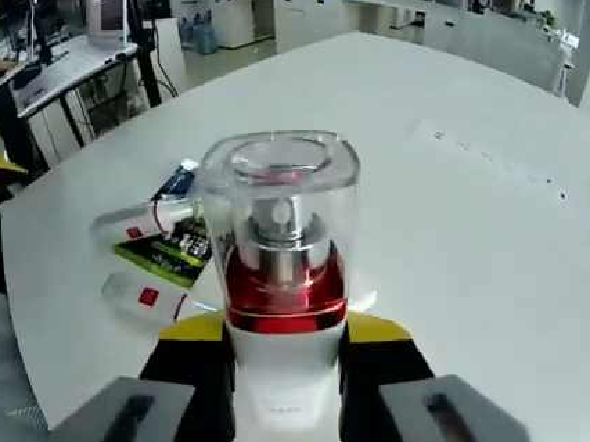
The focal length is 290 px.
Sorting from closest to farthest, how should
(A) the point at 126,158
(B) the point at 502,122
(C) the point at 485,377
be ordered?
(C) the point at 485,377 → (A) the point at 126,158 → (B) the point at 502,122

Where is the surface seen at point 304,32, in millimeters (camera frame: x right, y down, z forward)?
(92, -1766, 2337)

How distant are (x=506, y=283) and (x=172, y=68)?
6.982 ft

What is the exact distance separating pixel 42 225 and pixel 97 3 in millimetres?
521

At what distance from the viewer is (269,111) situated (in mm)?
459

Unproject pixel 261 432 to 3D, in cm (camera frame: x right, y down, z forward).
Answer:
(-2.2, 15.0, 16.4)

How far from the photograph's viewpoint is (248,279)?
0.084 meters

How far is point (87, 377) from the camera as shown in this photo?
17.8 centimetres

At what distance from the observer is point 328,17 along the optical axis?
6.822ft

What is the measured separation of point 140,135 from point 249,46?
3.426 m

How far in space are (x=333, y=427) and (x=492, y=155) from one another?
406 mm

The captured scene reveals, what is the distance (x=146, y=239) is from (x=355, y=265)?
213mm

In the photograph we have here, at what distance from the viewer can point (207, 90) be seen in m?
0.539

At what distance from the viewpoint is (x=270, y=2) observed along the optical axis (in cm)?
286.1

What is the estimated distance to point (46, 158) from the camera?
1.264m

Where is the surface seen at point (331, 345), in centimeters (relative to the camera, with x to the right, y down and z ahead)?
(1.2, 4.3, 9.2)

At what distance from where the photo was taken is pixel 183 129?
436 millimetres

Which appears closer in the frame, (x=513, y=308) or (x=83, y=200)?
(x=513, y=308)

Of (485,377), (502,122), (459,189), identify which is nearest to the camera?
(485,377)

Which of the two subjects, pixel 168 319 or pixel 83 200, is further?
pixel 83 200

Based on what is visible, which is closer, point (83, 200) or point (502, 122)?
point (83, 200)

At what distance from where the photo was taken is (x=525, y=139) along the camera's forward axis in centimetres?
38.7

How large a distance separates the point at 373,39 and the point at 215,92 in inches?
24.21
